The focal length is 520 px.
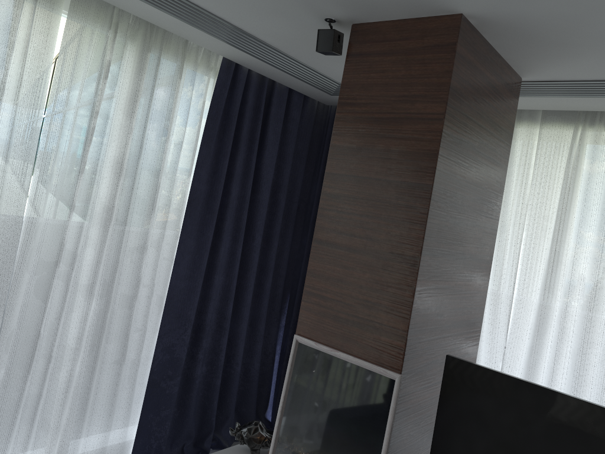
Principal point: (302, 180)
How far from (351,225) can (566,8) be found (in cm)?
109

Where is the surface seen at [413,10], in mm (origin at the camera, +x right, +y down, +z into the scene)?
(426, -654, 2008)

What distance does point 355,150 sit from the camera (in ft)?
7.05

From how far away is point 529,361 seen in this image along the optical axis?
117 inches

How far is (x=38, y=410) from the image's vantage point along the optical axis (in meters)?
2.58

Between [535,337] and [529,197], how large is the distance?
0.81 m

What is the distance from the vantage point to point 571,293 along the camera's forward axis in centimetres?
292

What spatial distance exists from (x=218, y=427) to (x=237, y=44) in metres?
2.54

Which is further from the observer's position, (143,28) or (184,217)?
(184,217)

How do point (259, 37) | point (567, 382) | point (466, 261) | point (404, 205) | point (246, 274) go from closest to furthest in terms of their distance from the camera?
point (404, 205) < point (466, 261) < point (259, 37) < point (567, 382) < point (246, 274)

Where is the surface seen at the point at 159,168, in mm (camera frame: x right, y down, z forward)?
(-803, -65, 2937)

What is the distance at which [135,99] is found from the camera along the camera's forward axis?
2.78 metres

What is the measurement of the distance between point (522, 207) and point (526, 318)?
0.66 metres

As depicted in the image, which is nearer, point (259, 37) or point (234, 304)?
point (259, 37)

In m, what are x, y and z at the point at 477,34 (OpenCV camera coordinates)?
(0.70, -0.58, 2.08)

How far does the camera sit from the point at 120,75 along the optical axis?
278 centimetres

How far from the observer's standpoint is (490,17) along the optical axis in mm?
1944

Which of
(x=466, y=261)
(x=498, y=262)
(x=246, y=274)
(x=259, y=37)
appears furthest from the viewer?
(x=246, y=274)

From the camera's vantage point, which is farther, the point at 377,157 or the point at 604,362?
the point at 604,362

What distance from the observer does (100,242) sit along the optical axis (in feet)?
8.92

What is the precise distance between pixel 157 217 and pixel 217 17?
123 cm

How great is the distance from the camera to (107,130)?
9.03ft

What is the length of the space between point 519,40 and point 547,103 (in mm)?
948
